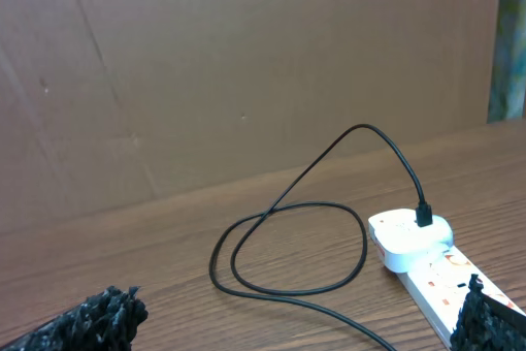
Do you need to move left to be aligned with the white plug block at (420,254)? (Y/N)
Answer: N
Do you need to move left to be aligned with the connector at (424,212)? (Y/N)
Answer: N
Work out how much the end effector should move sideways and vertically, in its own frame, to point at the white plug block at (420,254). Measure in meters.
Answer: The gripper should go 0.110m right and 0.115m down.
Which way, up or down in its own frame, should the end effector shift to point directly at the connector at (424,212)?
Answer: Move the gripper down.
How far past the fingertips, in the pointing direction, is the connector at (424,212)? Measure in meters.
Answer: 0.202m ahead.
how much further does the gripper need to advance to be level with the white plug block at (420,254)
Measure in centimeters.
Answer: Still 18.2cm.
